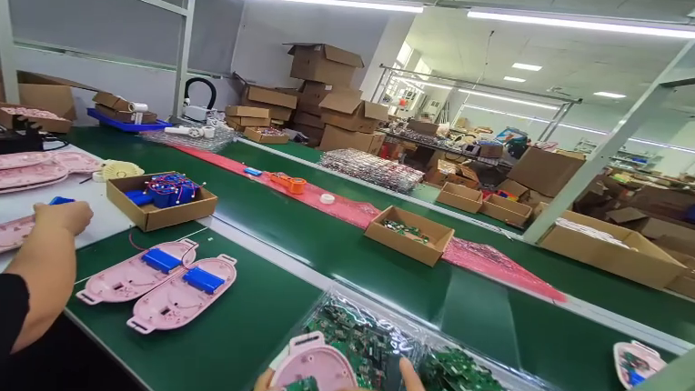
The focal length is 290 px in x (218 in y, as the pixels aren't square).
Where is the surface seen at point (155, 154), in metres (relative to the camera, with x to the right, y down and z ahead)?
(-1.024, -0.285, 1.411)

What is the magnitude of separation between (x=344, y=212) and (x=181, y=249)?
50.6 centimetres

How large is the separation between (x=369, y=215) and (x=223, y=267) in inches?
20.68

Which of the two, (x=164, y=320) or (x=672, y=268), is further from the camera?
(x=672, y=268)

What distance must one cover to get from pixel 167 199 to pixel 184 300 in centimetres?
35.3

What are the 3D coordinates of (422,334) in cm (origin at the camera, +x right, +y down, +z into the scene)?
(12.6, 31.4, 56.8)

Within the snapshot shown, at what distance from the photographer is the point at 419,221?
0.996 m

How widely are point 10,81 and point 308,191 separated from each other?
1.278 meters

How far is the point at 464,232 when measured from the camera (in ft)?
4.529

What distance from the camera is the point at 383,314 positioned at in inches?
23.55

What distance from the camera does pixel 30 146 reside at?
2.545 feet

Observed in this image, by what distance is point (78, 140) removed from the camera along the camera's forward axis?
127.8 cm

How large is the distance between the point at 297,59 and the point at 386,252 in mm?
2904

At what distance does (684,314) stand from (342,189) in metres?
1.537

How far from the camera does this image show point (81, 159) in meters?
0.819

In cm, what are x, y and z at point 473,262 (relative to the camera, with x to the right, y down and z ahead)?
(36.0, 24.7, 91.4)

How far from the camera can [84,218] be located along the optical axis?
49.6 cm

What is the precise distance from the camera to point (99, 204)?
2.240 feet

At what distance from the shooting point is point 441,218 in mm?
1384
